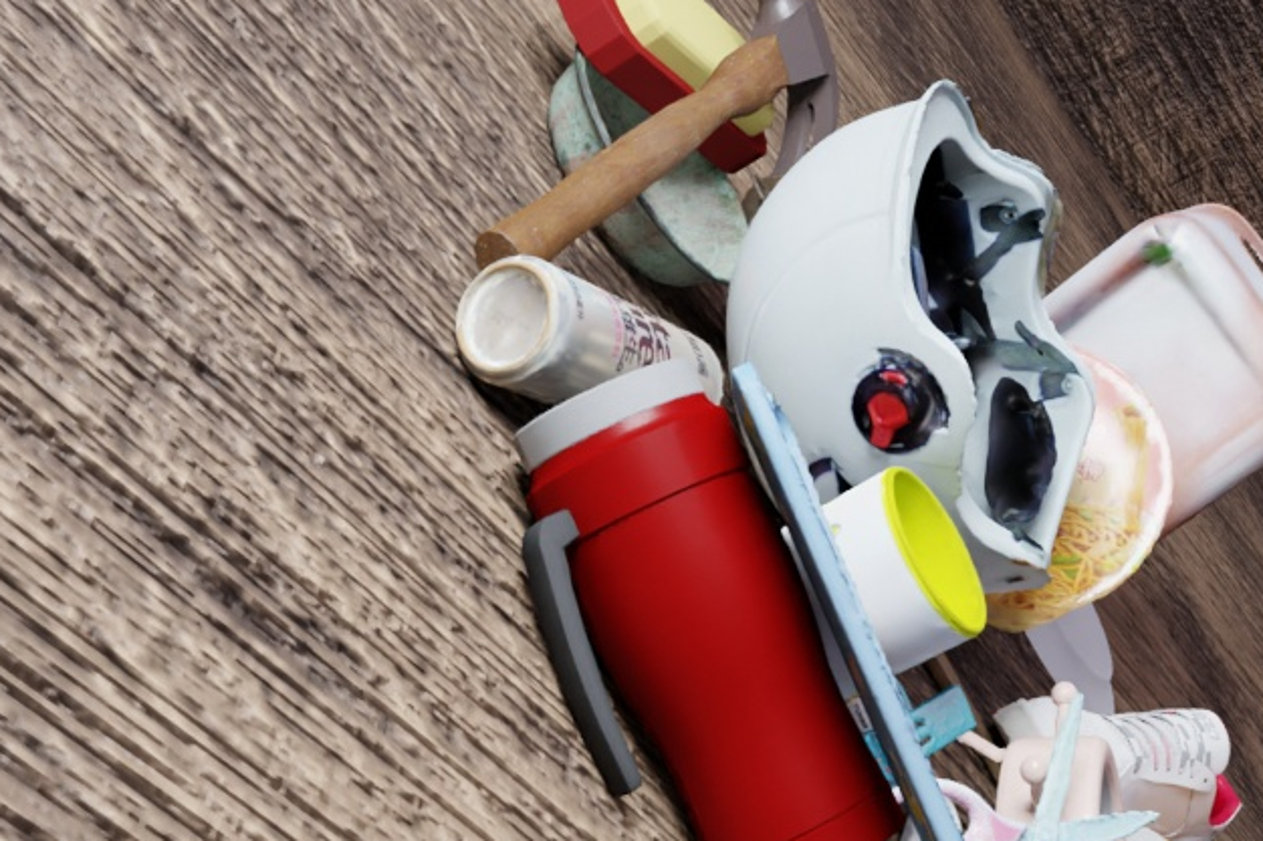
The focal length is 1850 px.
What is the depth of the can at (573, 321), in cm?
78.7
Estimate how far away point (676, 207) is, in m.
0.96
